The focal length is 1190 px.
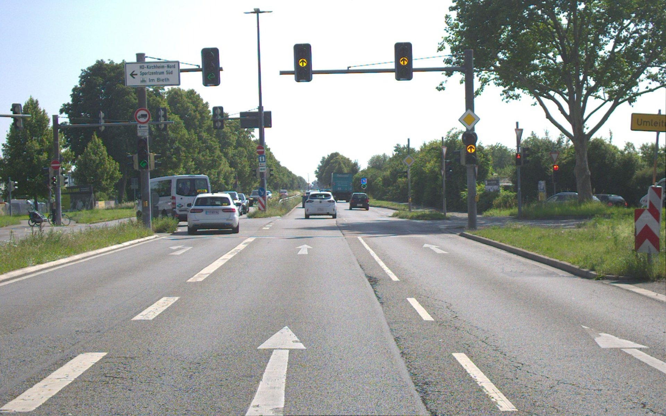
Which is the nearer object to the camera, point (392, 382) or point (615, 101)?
point (392, 382)

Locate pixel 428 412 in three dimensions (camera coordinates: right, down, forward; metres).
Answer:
(0.69, 1.47, 8.41)

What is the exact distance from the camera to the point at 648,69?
187ft

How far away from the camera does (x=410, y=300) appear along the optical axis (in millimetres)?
16892

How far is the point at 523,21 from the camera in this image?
174ft

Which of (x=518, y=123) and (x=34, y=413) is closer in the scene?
(x=34, y=413)

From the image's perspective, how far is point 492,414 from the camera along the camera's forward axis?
27.3 feet

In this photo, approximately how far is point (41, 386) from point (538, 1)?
45.8 m

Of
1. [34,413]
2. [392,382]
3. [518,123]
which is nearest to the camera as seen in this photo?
[34,413]

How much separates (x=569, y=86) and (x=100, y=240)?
34734 millimetres

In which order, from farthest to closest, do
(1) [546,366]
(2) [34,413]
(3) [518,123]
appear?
(3) [518,123]
(1) [546,366]
(2) [34,413]

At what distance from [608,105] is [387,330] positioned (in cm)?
4596

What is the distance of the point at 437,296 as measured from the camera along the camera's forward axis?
17.2 metres

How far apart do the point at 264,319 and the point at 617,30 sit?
4104cm

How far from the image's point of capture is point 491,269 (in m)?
22.9

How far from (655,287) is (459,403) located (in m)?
10.7

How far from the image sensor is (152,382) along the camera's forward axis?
9.69 m

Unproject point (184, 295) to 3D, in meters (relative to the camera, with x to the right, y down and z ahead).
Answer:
(-2.16, 1.35, 17.57)

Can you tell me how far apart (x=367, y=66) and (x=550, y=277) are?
942 inches

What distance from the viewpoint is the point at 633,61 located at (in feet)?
171

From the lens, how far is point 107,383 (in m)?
9.59

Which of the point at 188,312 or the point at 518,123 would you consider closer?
the point at 188,312

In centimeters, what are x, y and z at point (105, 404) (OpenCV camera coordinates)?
(-165, 146, 869)
